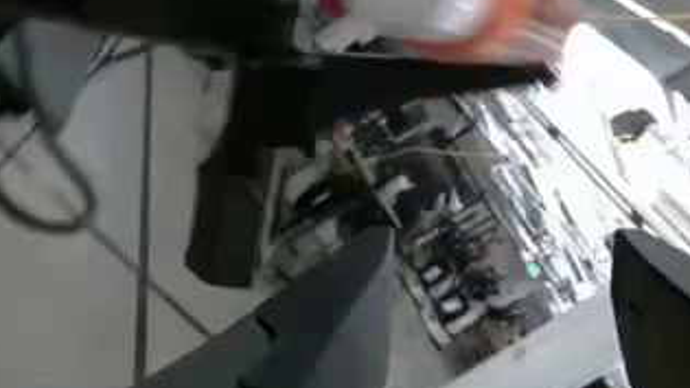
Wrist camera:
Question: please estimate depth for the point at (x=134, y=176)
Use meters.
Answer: It's 4.168 m away.

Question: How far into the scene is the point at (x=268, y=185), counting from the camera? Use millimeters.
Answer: About 209 mm from the camera.

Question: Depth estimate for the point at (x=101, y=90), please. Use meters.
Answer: About 4.417 m.

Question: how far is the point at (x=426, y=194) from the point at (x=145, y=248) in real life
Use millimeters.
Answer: About 1845 mm apart.

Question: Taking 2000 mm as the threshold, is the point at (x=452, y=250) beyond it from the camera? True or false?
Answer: True

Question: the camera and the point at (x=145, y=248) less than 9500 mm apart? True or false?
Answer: True

